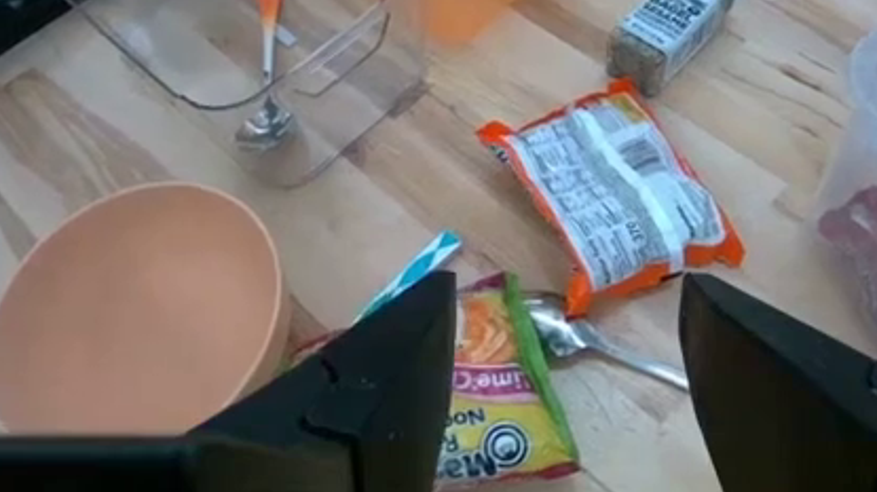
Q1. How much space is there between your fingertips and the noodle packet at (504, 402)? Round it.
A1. Approx. 25 cm.

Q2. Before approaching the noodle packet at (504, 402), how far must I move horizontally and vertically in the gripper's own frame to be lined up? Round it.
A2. Left by 1 cm, down by 16 cm.

